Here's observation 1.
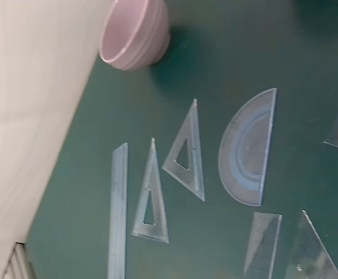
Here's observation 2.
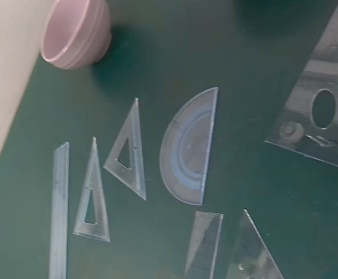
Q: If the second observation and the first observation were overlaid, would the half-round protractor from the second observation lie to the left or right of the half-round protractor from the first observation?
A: left
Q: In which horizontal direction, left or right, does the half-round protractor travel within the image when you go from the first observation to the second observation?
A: left
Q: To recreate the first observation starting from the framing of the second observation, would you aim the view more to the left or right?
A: left
